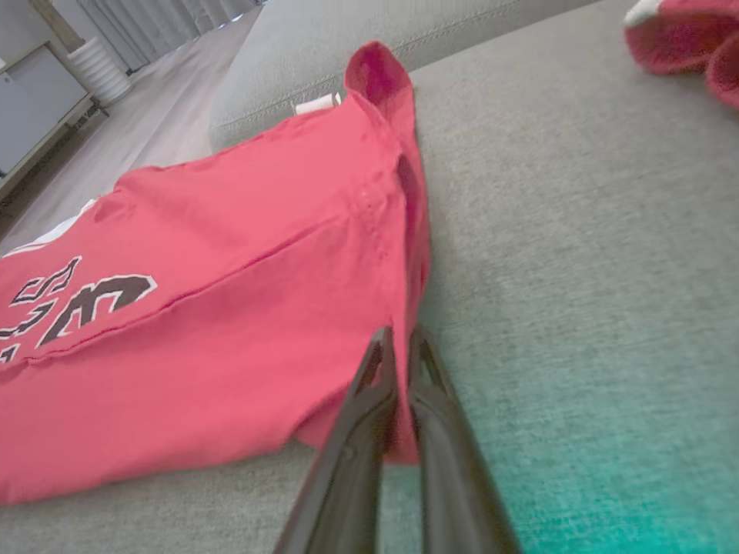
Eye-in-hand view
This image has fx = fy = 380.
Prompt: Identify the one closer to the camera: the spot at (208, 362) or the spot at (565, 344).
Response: spot at (565, 344)

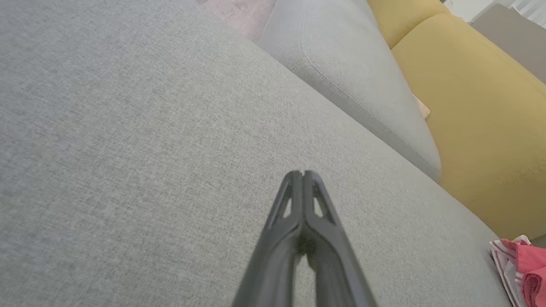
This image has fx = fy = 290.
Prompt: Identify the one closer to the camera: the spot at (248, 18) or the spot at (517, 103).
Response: spot at (517, 103)

